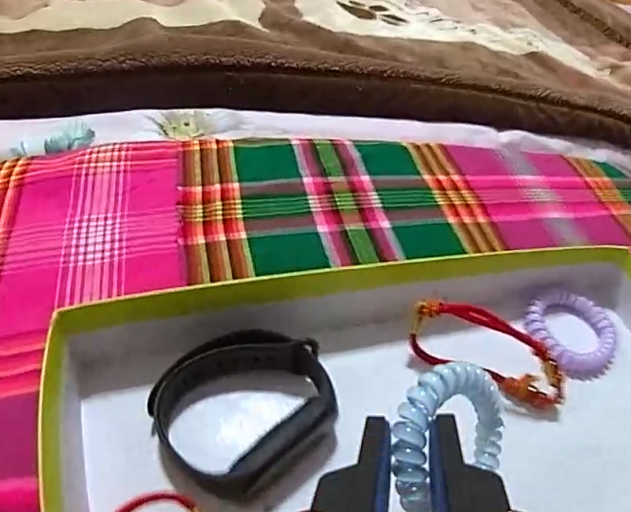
Is the brown blanket at [257, 1] further back in the scene than the lime-rimmed white tray at [336, 274]? Answer: Yes.
Is the point at [90, 3] nearer to the point the photo was taken from than the black wristband at [245, 410]? Answer: No.
Work out how far the point at [9, 176] is from the camera's viewpoint. Answer: 0.240 m.
how far apart the lime-rimmed white tray at [336, 274] and the black wristband at [245, 410] Answer: 0.061 m.
If I'm looking through this camera, how far away is the point at [443, 467]? Answer: 0.090 m.
Would you say the point at [176, 311] sits under 0.2 m away from the camera? Answer: Yes.
